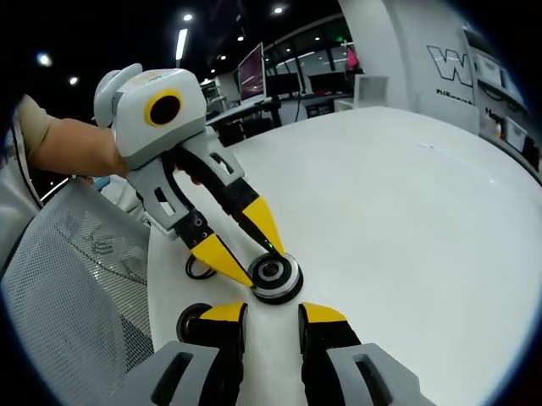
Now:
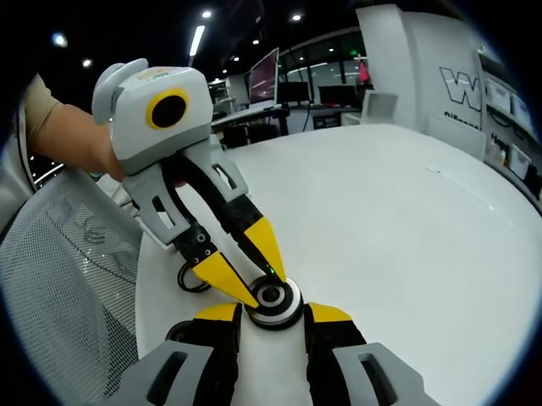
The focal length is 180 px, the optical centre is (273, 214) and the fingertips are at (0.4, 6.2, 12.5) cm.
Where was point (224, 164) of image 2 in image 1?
[221, 152]
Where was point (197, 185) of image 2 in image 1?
[197, 173]
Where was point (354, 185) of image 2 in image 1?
[346, 166]
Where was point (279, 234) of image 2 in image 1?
[275, 216]
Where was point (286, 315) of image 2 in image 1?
[285, 288]
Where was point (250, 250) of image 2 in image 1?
[249, 227]
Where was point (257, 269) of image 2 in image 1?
[257, 245]
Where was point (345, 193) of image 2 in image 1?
[338, 174]
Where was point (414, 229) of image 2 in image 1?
[408, 203]
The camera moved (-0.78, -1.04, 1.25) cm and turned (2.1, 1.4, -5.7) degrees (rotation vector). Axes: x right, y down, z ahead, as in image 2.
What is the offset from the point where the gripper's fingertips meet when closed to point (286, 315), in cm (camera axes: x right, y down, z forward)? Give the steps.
Match in image 1: (285, 288)
Lens distortion: too large to triangulate
Depth ≈ 10.7 cm
Right of the camera ≈ 0.9 cm
Down from the camera ≈ 6.8 cm
From the fingertips = (right, down, depth) − fingertips = (0.9, 6.8, 10.7) − (0.4, 6.2, 12.5) = (0.5, 0.6, -1.8) cm
Is that point where the fingertips would close? yes
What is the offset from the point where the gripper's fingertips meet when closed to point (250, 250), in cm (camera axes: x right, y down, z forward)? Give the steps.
Match in image 1: (249, 227)
Lens distortion: too large to triangulate
Depth ≈ 13.1 cm
Right of the camera = (x − centre x) × depth ÷ focal length = (250 − 273) × 13.1 ÷ 180 = -1.7 cm
Down from the camera = (y − centre y) × depth ÷ focal length = (250 − 214) × 13.1 ÷ 180 = 2.6 cm
From the fingertips = (right, down, depth) − fingertips = (-1.7, 2.6, 13.1) − (0.4, 6.2, 12.5) = (-2.1, -3.6, 0.6) cm
Is that point where the fingertips would close? no
